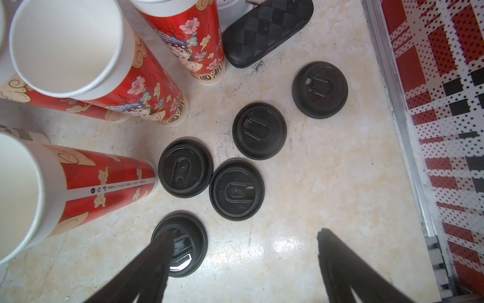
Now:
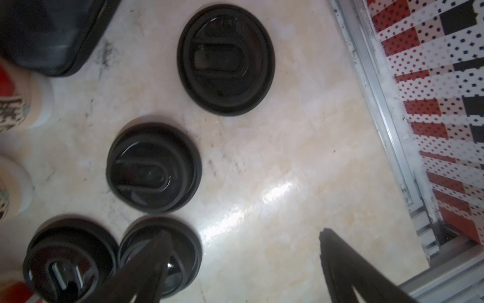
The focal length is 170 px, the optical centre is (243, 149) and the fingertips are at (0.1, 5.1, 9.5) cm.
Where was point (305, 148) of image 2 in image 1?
[353, 154]
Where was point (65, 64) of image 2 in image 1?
[244, 62]
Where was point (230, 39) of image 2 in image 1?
[329, 78]
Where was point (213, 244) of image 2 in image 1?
[272, 197]
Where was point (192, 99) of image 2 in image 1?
[294, 101]
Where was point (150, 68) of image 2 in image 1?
[277, 78]
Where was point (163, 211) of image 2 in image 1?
[251, 158]
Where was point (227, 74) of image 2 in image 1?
[319, 93]
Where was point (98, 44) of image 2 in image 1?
[258, 60]
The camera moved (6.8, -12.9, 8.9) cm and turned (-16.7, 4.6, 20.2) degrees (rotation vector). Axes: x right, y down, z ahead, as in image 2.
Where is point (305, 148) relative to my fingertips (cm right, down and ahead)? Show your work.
Match in image 1: (353, 154)
Lens distortion: small
Without the rotation = (353, 154) rotated by (16.7, -4.6, -20.2) degrees = (327, 68)
Parallax in y = 68 - 148 = -80 px
Pixels from centre = 68 - 149 = -81 px
Depth = (focal length * move down - pixels from centre * move ahead) / parallax = (170 * (-12.9) - (-81) * 8.9) / (-80) = (-2193 - (-720.9)) / (-80) = -1472.1 / (-80) = 18.4 cm
Right of the camera = (x - centre x) * depth / focal length = (305 - 243) * 18.4 / 170 = 6.7 cm
Down from the camera = (y - centre y) * depth / focal length = (148 - 149) * 18.4 / 170 = -0.1 cm
Offset = (right, down, depth) - fingertips = (6.7, -0.1, 18.4) - (0.1, 5.1, 9.5) = (6.6, -5.2, 8.9) cm
Between the fingers? no
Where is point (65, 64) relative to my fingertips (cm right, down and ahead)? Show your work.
Match in image 1: (244, 62)
Lens distortion: small
Without the rotation = (244, 62) rotated by (16.7, -4.6, -20.2) degrees = (182, -5)
Parallax in x = 182 - 65 = 117 px
Pixels from centre = 182 - 243 = -61 px
Depth = (focal length * move right - pixels from centre * move ahead) / parallax = (170 * 6.8 - (-61) * 8.9) / 117 = (1156 - (-542.9)) / 117 = 1698.9 / 117 = 14.5 cm
Right of the camera ≈ -15.4 cm
Down from the camera ≈ -6.8 cm
Offset = (right, down, depth) - fingertips = (-15.4, -6.8, 14.5) - (0.1, 5.1, 9.5) = (-15.5, -11.9, 5.0) cm
Between the fingers? no
